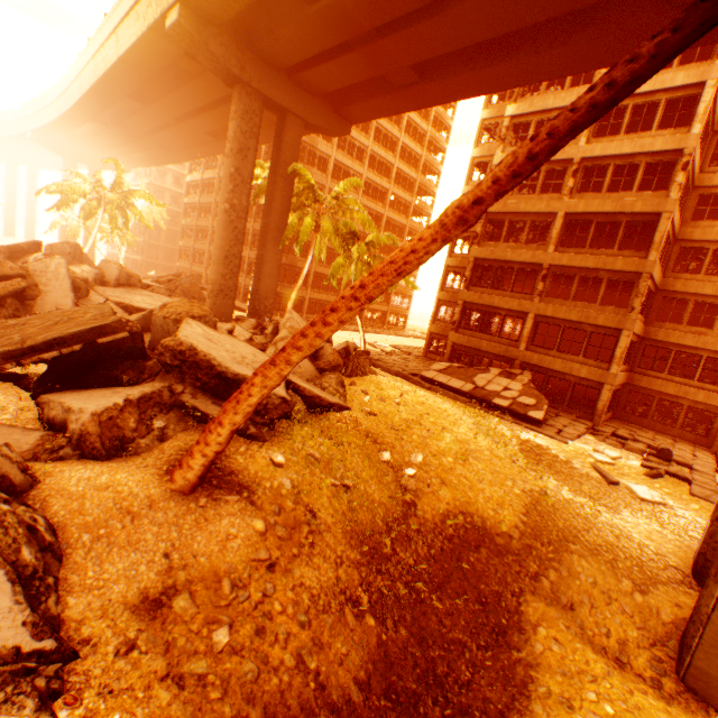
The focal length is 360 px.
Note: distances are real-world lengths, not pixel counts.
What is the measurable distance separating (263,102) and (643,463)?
87.2ft

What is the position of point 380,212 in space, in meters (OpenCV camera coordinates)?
(2.77, -18.57, 45.53)

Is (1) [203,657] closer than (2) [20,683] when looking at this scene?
No

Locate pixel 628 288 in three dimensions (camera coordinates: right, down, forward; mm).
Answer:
(19318, -5020, 25703)

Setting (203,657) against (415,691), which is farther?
(415,691)

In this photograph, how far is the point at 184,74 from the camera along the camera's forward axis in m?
24.4

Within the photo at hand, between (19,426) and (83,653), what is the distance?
415 cm

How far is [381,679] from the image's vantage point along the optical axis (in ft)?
18.4

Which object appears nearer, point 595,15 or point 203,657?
point 203,657

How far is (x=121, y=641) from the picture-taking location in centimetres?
394

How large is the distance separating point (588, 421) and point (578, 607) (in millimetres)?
13935

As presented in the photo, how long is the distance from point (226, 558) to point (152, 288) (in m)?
22.0

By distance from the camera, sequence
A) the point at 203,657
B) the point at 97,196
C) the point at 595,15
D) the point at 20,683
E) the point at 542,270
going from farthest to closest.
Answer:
the point at 97,196 → the point at 542,270 → the point at 595,15 → the point at 203,657 → the point at 20,683

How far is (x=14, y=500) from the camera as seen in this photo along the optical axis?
439 cm

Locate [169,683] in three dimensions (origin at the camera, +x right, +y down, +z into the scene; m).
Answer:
(-2.04, 3.50, 3.87)

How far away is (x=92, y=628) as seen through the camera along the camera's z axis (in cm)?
388

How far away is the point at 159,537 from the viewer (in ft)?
16.5

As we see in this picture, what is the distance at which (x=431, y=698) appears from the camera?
601 cm

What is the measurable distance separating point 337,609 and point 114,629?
3.17 m

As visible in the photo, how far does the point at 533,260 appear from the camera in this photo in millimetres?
22094

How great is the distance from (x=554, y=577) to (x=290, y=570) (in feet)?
23.5

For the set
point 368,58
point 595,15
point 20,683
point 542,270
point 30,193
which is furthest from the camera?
point 30,193

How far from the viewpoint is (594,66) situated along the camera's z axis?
49.7 ft
